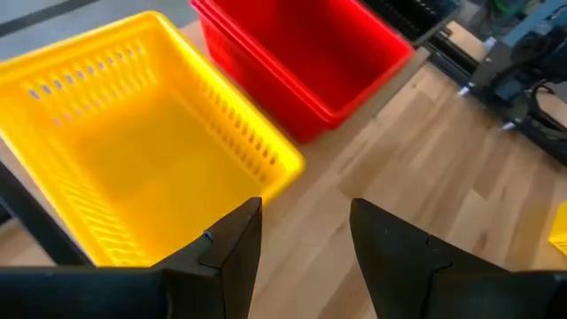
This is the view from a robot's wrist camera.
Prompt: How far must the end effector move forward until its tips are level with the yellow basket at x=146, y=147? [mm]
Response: Approximately 112 mm

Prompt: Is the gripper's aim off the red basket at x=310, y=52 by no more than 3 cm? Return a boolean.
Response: False

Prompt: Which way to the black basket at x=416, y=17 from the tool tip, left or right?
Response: Right

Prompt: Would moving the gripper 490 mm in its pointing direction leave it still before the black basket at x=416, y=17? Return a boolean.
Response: False

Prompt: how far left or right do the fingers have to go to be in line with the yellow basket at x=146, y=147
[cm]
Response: Left by 11.7 cm

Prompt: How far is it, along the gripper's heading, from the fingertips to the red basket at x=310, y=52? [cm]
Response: Approximately 22.2 cm

